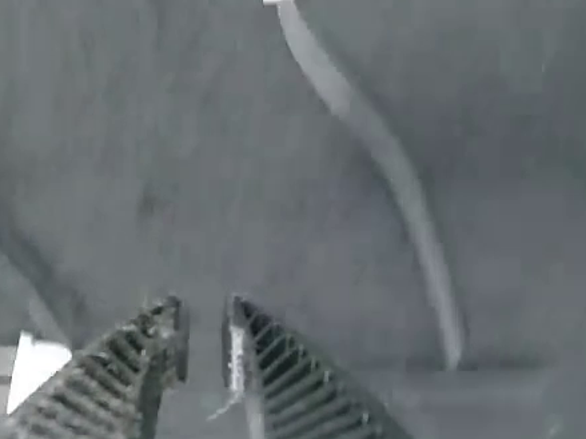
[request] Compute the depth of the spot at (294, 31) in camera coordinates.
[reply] 15.6 cm or so.
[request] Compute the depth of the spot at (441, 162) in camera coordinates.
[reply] 17.2 cm or so.
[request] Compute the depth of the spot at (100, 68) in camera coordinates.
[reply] 15.8 cm or so.
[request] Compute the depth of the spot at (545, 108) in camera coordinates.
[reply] 16.7 cm or so.
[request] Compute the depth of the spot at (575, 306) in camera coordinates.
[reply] 19.0 cm or so.
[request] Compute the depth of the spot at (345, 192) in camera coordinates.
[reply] 17.4 cm or so.
